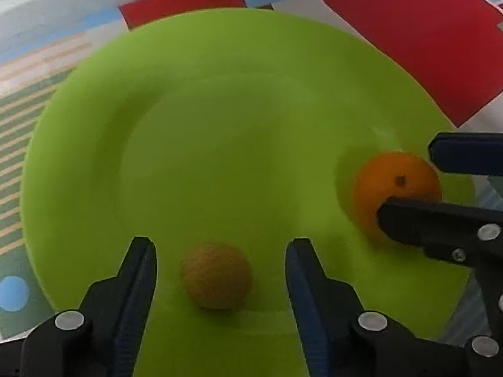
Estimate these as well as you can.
Question: If I drew a straight line from the green plate seen at (233, 127) to the small pale fruit seen at (216, 275), how long would it be? Use cm. A rough figure will do. Number only.
Answer: 9

Question: will need to grip the small pale fruit seen at (216, 275), how wide is it
Use cm. A rough figure will do. Number only.
Answer: 3

Question: Tell me how far into the scene the green plate sits, measured from the camera. Use cm. A rough figure will do. Number only.
Answer: 20

Question: For this image, determine the depth of the small pale fruit seen at (216, 275). Use cm. A rough figure will do. Number only.
Answer: 14

